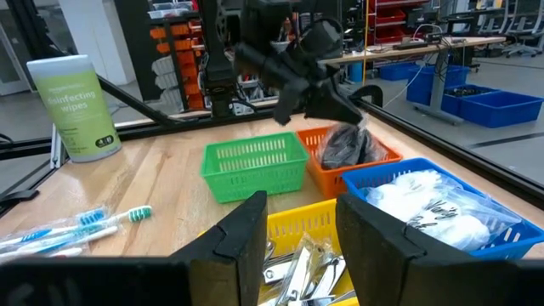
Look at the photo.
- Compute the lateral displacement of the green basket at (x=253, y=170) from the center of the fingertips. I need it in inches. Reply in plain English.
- Close to 1.4 in left.
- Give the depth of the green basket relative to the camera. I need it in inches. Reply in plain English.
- Close to 15.0 in.
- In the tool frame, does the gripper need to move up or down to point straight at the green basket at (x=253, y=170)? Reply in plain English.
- You'd move down.
